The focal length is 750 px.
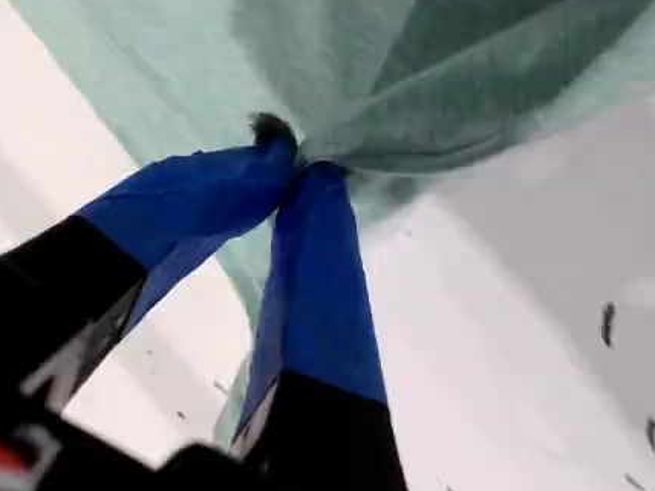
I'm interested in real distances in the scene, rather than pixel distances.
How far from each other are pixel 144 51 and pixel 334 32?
2.77 inches

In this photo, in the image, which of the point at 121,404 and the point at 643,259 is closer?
the point at 643,259

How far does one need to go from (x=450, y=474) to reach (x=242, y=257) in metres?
0.10

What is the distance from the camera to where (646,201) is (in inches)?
7.39

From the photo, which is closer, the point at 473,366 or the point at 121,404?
the point at 473,366

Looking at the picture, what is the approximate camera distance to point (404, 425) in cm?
26.6

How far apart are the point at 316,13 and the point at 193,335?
145mm

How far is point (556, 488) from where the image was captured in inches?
9.69

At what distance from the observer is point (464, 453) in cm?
25.8

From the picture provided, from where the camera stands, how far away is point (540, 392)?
23.1 cm

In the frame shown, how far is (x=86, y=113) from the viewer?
0.867 feet

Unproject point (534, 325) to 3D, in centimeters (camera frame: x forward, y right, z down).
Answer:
(22.0, 5.9, 2.3)

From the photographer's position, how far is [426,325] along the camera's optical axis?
0.24 meters

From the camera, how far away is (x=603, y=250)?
0.20 m

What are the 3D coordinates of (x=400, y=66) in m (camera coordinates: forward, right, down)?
(0.197, 0.019, -0.047)

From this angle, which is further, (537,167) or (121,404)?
(121,404)

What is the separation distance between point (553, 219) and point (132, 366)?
20.0cm

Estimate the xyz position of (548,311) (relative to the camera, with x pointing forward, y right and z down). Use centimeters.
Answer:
(21.5, 6.2, 1.8)

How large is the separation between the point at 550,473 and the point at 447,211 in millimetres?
94

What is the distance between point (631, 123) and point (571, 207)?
2.7 cm

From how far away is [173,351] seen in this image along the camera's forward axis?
1.005 ft
